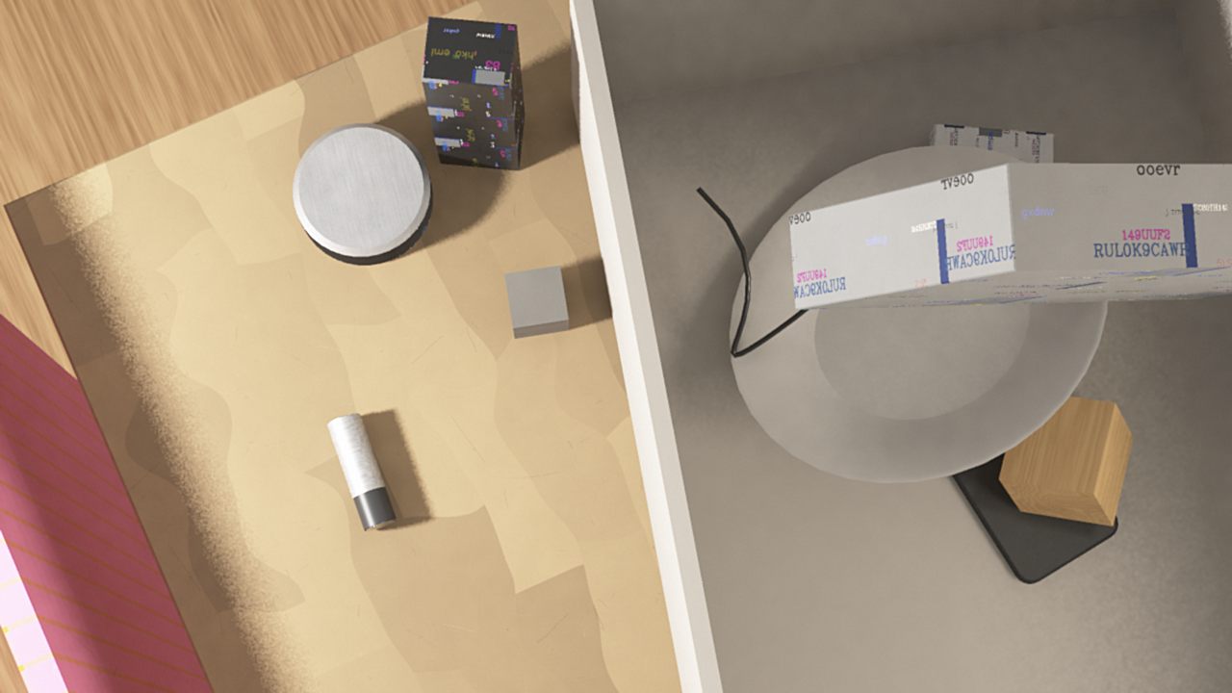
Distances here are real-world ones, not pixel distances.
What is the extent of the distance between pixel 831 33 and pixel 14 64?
1038 mm

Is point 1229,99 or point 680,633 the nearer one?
point 680,633

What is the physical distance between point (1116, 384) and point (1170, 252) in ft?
1.11

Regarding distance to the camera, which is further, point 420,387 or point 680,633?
point 420,387

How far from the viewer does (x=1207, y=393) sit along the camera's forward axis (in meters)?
1.56

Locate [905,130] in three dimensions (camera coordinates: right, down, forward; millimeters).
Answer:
(183, -137, 1591)

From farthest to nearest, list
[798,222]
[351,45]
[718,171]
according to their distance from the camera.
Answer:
[351,45]
[718,171]
[798,222]

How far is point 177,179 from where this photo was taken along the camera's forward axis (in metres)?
1.58

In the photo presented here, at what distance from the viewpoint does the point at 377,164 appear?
1.55 m

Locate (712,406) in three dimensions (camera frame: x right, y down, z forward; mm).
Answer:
(60, 37, 1556)

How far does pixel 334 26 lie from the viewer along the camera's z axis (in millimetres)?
2315

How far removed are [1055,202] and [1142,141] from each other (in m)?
0.41

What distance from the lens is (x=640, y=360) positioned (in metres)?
1.34

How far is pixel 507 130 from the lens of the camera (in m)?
1.49

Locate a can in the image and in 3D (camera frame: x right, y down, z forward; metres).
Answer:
(363, 193), at (-0.156, -0.094, 1.546)

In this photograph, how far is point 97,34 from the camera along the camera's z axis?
7.582ft

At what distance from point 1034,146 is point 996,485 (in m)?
0.21

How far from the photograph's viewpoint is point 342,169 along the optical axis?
1.55 meters
